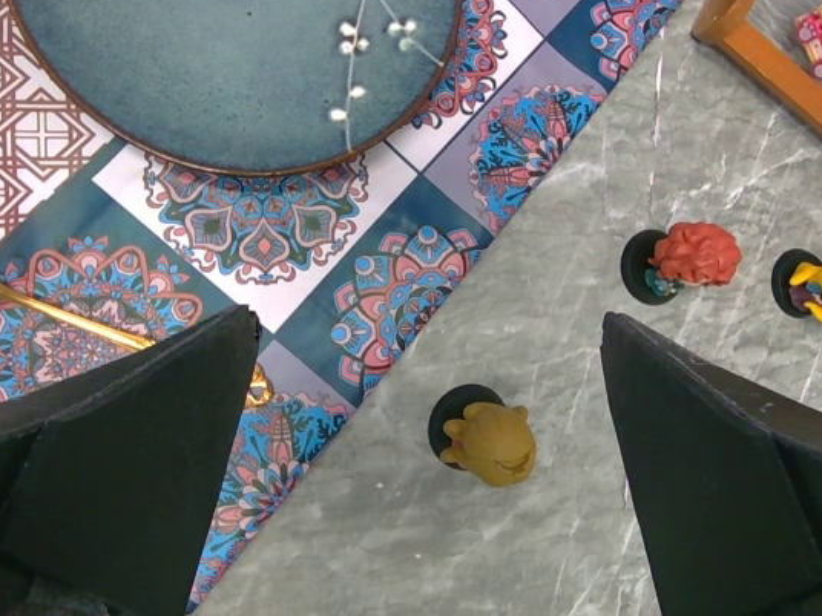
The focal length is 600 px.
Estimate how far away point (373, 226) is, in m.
0.323
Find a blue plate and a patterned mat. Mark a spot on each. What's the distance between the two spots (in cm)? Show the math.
Blue plate: at (195, 19), depth: about 29.5 cm
Patterned mat: at (410, 279), depth: about 32.4 cm
Offset across the image: about 16.7 cm
Depth offset = 32.4 - 29.5 = 2.9 cm
Straight-line distance = sqrt(offset across the image^2 + depth offset^2) = sqrt(16.7^2 + 2.9^2) = 16.9 cm
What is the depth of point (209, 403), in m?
0.120
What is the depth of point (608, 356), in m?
0.143
